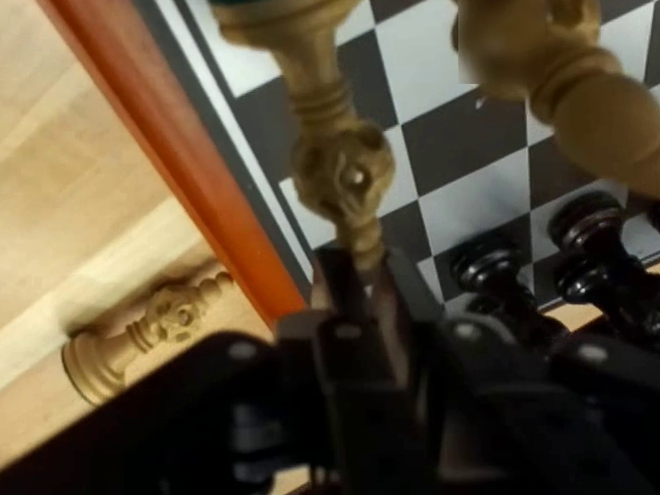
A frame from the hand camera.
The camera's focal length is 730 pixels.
the chessboard located at (155, 118) distance from viewpoint - 190 millimetres.
farther item, pixel (238, 345) vs pixel (543, 450) - Pixel (238, 345).
pixel (535, 60) distance from viewpoint - 131 millimetres.
